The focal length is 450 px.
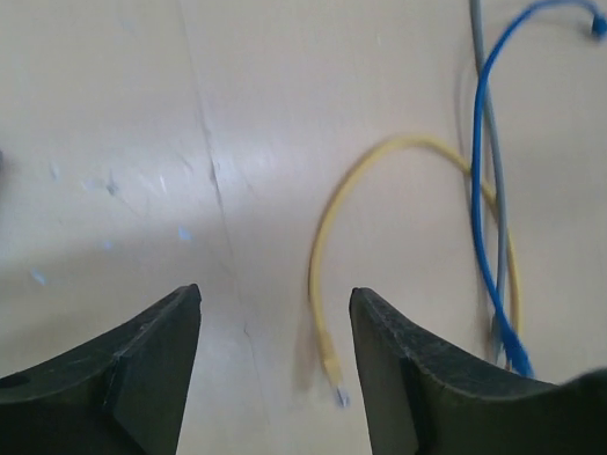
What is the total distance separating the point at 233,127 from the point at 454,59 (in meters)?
0.201

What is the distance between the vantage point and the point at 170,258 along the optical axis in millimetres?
231

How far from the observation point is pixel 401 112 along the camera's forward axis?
32.3 centimetres

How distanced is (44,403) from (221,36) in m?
0.232

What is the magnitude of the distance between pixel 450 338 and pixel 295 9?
253mm

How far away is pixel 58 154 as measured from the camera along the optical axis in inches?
8.08

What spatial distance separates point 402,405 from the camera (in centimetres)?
8.7

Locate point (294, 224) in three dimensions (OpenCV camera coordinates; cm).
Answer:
(-0.5, -0.2, 27.2)

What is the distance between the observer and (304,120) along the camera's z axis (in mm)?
279

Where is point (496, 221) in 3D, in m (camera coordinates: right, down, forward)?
(0.158, -0.004, 0.375)

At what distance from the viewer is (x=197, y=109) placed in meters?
0.243

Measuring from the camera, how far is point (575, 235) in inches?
17.39

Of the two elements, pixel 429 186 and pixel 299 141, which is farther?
pixel 429 186

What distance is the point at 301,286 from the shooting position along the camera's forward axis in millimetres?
272

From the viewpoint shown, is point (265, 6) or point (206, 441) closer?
point (206, 441)

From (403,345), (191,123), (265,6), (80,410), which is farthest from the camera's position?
(265,6)

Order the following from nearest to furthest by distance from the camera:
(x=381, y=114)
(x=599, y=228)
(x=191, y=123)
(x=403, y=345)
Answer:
(x=403, y=345) → (x=191, y=123) → (x=381, y=114) → (x=599, y=228)

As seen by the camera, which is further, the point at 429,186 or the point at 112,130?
the point at 429,186

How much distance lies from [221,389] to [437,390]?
19.7cm

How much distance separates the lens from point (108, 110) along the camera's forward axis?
0.716 feet

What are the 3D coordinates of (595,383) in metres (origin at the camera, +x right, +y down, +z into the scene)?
(0.024, 0.013, 0.037)

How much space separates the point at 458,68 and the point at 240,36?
186 mm

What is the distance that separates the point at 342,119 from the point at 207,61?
9.2cm
